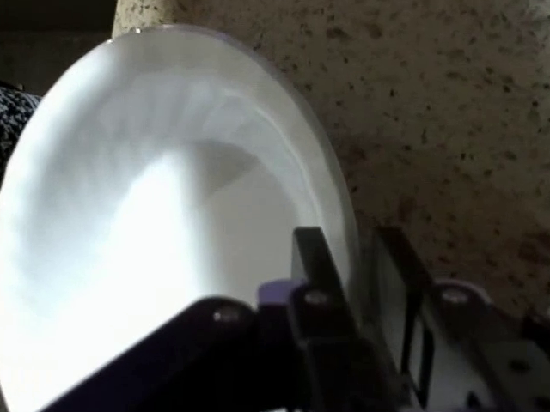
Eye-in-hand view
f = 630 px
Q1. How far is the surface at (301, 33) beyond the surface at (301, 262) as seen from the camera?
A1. approx. 0.084 metres

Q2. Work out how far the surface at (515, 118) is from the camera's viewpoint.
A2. approx. 0.193 metres

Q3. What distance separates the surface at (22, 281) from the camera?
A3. approx. 0.250 metres

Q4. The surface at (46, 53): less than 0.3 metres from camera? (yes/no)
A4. no

